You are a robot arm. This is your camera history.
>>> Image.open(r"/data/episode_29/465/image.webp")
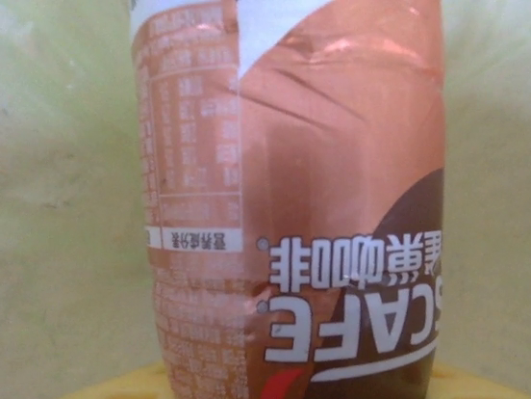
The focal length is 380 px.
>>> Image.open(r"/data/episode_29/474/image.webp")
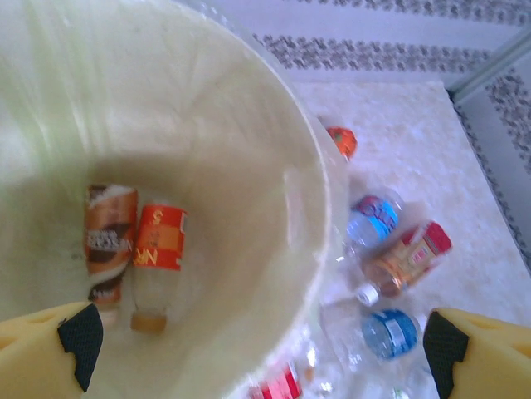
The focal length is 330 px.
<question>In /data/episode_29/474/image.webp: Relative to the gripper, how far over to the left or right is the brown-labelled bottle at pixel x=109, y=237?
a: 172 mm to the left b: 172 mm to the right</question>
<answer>a: 172 mm to the left</answer>
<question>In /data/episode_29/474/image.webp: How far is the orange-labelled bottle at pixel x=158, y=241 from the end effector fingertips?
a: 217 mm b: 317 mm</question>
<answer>b: 317 mm</answer>
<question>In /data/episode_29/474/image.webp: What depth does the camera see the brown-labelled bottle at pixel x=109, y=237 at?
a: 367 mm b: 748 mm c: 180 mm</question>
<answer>a: 367 mm</answer>
